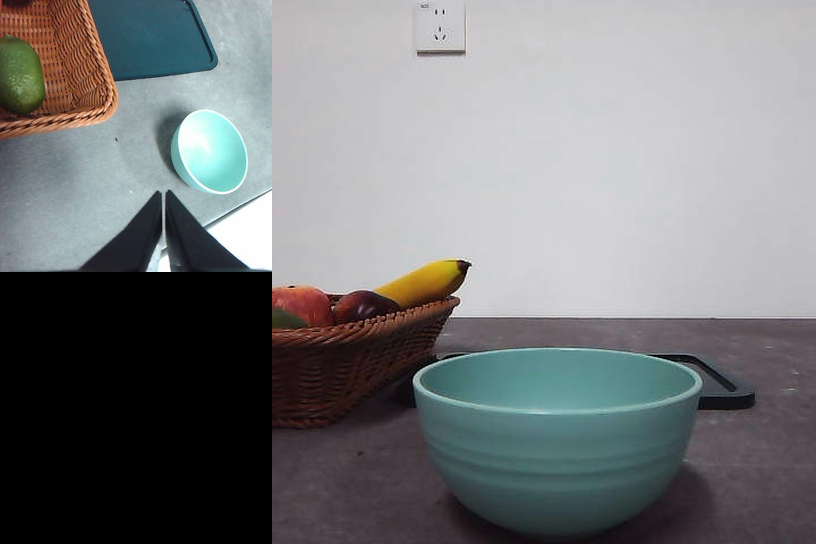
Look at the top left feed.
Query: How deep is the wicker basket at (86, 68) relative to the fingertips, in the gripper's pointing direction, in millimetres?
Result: 219 millimetres.
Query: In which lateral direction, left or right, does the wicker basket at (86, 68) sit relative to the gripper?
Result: It's left for the wicker basket at (86, 68).
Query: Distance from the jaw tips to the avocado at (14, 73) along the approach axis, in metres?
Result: Roughly 0.146 metres ahead of the tips.
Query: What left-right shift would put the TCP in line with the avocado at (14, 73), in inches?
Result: 5.6 inches to the left.
